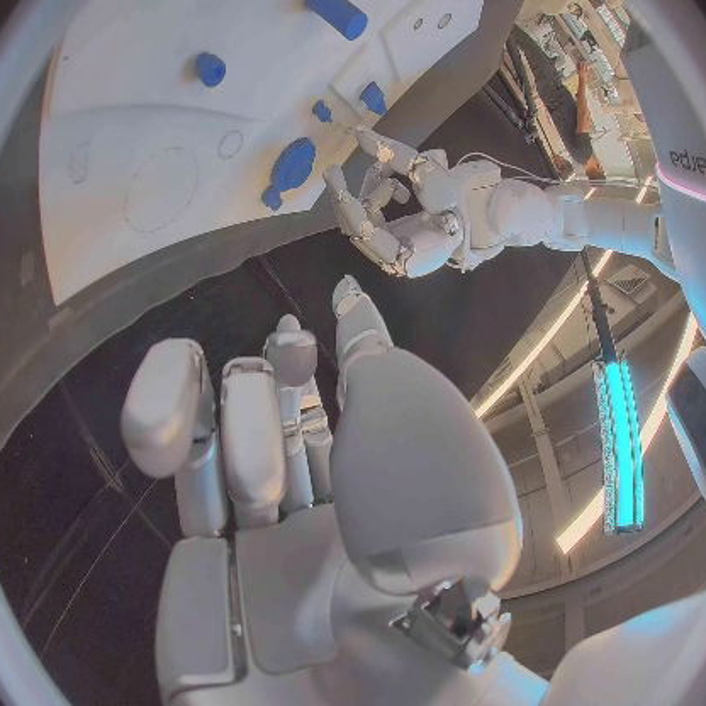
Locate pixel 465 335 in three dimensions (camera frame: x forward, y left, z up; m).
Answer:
(1.016, -0.539, 0.072)

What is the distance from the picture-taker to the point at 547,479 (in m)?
1.480

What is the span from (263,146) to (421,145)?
66.9cm

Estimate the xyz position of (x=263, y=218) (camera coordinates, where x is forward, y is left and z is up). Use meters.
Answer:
(0.312, 0.135, 0.165)

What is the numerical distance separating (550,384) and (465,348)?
2630 millimetres

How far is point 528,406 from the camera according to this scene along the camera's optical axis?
2.158 meters

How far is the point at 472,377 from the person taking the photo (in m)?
1.117

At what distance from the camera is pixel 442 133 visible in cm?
58.7

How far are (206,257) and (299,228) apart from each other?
0.260 metres

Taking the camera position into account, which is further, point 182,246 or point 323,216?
point 323,216

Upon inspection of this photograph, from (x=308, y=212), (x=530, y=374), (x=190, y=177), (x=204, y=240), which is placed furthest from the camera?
(x=530, y=374)

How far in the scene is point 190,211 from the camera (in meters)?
0.164

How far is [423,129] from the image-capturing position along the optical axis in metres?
0.504

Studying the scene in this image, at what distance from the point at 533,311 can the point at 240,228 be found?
129.1 cm

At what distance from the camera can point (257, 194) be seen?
235 mm

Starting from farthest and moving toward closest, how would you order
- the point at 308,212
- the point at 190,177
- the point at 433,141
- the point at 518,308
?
1. the point at 518,308
2. the point at 433,141
3. the point at 308,212
4. the point at 190,177

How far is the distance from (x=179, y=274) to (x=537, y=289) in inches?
52.53

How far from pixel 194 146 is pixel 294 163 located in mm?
127

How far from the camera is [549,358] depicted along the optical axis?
2.607 metres

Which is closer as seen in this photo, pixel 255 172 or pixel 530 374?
pixel 255 172

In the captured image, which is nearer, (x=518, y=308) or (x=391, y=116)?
(x=391, y=116)

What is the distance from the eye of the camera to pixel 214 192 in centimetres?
17.4

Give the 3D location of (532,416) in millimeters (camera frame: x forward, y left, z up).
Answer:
(2032, -1984, -543)
